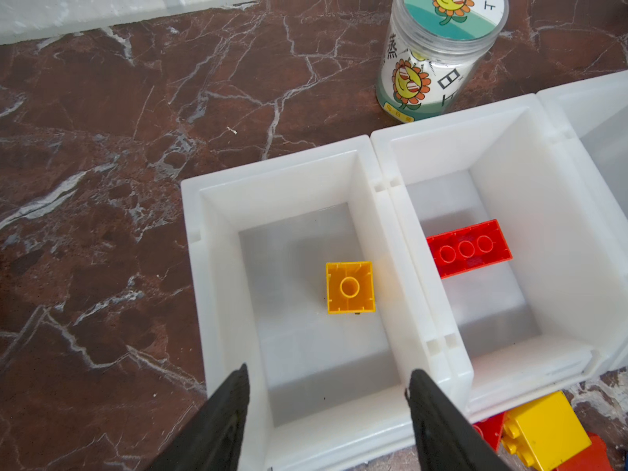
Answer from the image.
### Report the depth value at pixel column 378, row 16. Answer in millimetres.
300 mm, roughly.

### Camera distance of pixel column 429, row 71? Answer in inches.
It's roughly 8.0 in from the lens.

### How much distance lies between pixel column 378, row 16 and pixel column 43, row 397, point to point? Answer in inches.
~17.9 in

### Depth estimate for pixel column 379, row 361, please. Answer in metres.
The depth is 0.203 m.

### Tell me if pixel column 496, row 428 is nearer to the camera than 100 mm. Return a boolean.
false

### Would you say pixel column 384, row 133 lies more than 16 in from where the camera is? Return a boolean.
false

